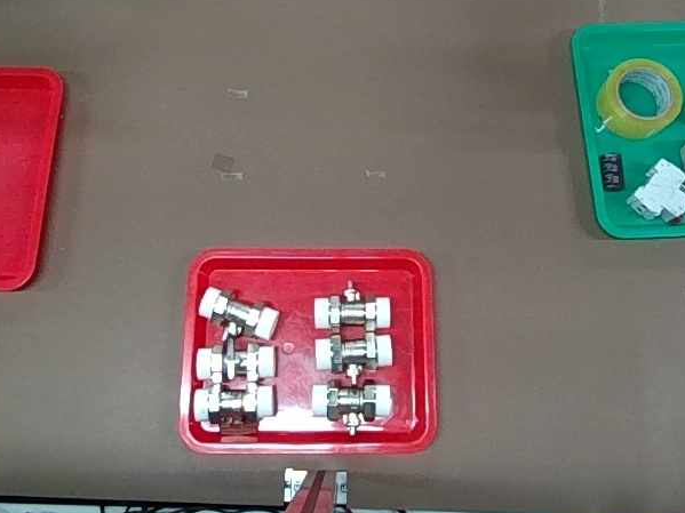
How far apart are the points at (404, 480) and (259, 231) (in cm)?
38.6
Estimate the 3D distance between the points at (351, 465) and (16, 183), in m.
0.62
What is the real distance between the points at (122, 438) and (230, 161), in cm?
40.5
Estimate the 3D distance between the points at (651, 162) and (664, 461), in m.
0.41
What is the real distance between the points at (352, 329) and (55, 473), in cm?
43.1
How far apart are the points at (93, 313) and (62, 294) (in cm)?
5.2
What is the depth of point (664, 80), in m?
1.10
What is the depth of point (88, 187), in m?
1.10
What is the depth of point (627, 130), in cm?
110.9
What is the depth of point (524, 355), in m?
1.02
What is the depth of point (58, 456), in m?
0.98
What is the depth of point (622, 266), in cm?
106.1
